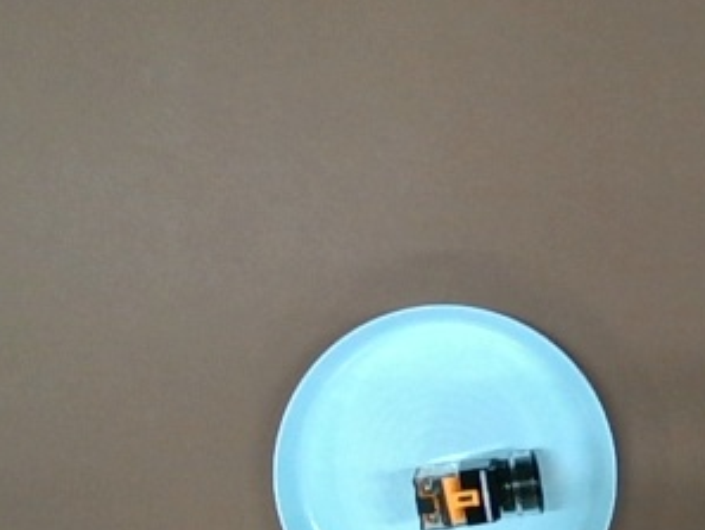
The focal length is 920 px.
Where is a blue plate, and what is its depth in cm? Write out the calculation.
Location: (428, 383)
Edge pixels: (274, 475), (615, 475)
Size in pixels = 615 - 274 = 341 px
True size: about 18.6 cm
Distance from the camera = focal length * true size / size in pixels = 920 * 18.6 / 341 = 50.2 cm
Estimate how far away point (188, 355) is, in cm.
51.6
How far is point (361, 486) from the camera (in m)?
0.515
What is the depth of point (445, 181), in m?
0.506
